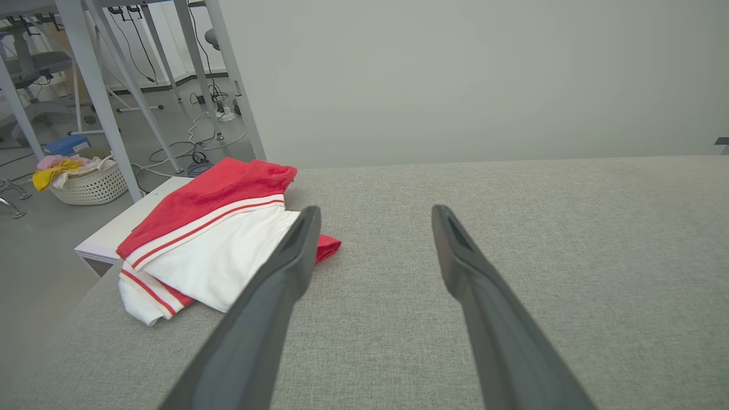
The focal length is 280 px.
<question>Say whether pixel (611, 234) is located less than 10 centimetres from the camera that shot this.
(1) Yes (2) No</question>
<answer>(2) No</answer>
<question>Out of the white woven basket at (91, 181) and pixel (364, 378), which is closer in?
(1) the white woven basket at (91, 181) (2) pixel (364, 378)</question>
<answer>(2) pixel (364, 378)</answer>
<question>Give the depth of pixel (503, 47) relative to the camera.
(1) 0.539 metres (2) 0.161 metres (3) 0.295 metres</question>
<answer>(1) 0.539 metres</answer>
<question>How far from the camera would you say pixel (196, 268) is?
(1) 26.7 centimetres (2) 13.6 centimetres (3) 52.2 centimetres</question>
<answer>(1) 26.7 centimetres</answer>
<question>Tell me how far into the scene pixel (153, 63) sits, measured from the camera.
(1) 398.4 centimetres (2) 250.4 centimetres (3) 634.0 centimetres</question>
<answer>(2) 250.4 centimetres</answer>
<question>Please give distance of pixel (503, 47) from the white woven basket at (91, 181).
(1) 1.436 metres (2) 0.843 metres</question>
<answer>(1) 1.436 metres</answer>
